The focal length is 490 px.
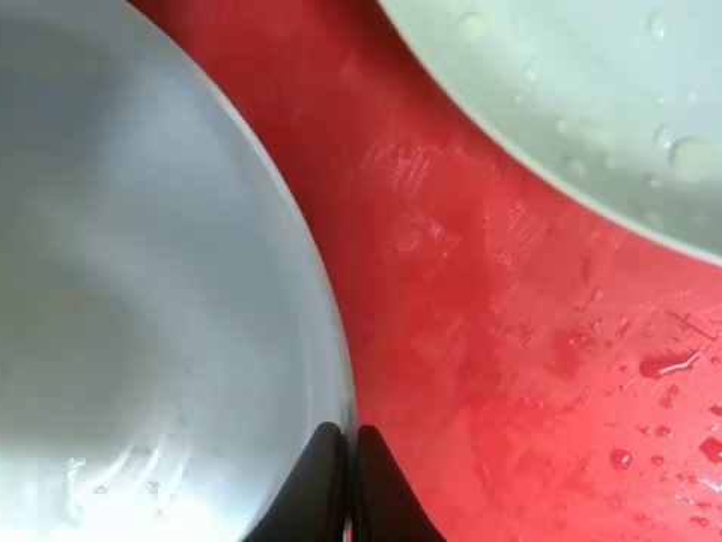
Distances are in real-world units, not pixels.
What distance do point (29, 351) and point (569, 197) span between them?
0.429 feet

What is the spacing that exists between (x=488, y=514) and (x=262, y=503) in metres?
0.054

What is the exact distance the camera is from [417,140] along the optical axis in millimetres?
98

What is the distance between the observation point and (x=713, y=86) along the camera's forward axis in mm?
84

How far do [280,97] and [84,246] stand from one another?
0.187 ft

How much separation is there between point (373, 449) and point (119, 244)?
73mm

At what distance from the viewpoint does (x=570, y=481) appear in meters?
0.108

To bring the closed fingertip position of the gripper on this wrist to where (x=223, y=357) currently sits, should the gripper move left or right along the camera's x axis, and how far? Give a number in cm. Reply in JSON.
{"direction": "left", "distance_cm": 2.9}

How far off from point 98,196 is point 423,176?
7.2cm

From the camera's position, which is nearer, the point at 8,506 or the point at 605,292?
the point at 605,292

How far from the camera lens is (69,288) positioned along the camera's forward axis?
0.114 m

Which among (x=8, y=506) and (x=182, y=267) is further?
(x=8, y=506)

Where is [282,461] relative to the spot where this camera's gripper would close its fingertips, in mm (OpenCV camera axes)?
(-16, 11, 21)

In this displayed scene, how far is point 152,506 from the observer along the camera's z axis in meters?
0.124

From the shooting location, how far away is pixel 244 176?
0.102 meters

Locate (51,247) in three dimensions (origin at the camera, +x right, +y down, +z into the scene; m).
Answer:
(-0.073, -0.006, 0.112)

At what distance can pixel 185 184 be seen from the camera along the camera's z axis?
103 mm

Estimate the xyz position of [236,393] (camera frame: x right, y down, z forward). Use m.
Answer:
(-0.029, 0.029, 0.114)

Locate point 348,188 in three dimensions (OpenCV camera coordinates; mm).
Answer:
(-3, -17, 102)

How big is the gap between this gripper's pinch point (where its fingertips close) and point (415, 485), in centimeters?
3.0

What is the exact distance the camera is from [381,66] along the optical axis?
0.315 ft

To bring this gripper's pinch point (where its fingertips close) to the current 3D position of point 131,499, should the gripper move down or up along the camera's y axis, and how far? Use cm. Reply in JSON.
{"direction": "down", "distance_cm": 2.5}

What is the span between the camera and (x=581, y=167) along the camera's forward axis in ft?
0.267

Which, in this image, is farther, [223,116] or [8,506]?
[8,506]

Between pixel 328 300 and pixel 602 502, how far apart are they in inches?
2.94
